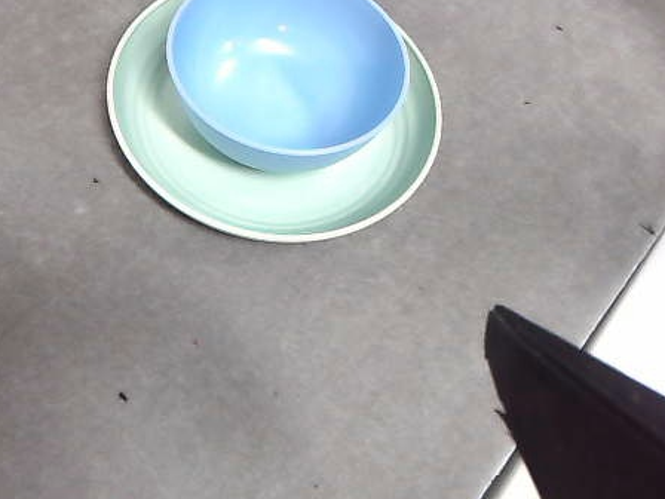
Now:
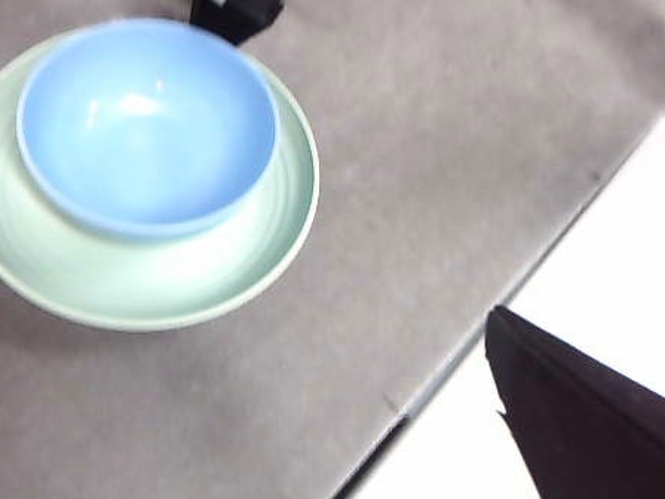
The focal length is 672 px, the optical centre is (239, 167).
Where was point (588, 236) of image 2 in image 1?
[647, 301]
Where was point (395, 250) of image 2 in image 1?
[434, 333]
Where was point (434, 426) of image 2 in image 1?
out of view
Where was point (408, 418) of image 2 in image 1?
out of view
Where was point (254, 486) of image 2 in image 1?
out of view
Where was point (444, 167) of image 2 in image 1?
[482, 229]
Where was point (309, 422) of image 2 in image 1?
out of view
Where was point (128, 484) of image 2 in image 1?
out of view
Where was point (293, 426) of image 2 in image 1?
out of view
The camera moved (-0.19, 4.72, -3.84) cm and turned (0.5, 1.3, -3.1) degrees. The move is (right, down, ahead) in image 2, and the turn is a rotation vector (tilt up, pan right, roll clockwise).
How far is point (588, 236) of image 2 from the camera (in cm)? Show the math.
In image 1: (647, 301)
Lens distortion: small
Corrected for the turn = (647, 301) rotated by (-0.5, -1.3, 3.1) degrees = (619, 327)
Shift in y = 327 - 236 = 91 px
Pixels from centre = 327 - 167 = 160 px
Depth = (focal length * move down - pixels from centre * move ahead) / shift = (672 * 4.72 - 160 * (-3.84)) / 91 = (3171.84 - (-614.4)) / 91 = 3786.24 / 91 = 41.6 cm
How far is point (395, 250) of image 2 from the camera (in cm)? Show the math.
In image 1: (434, 333)
Lens distortion: small
Corrected for the turn = (434, 333) rotated by (-0.5, -1.3, 3.1) degrees = (409, 348)
Shift in y = 348 - 250 = 98 px
Pixels from centre = 348 - 167 = 181 px
Depth = (focal length * move down - pixels from centre * move ahead) / shift = (672 * 4.72 - 181 * (-3.84)) / 98 = (3171.84 - (-695.04)) / 98 = 3866.88 / 98 = 39.5 cm
